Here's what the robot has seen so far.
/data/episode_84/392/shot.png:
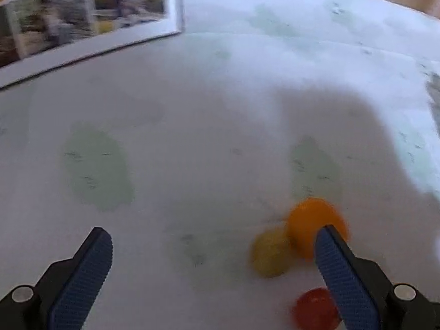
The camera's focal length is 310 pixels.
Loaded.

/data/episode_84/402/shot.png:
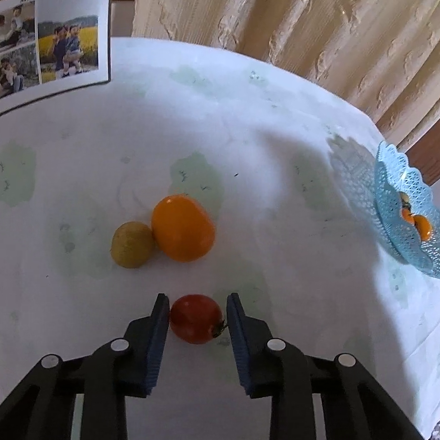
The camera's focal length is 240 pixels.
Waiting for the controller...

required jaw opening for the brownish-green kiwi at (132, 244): 3 cm.
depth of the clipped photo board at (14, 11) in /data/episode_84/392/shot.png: 19 cm.
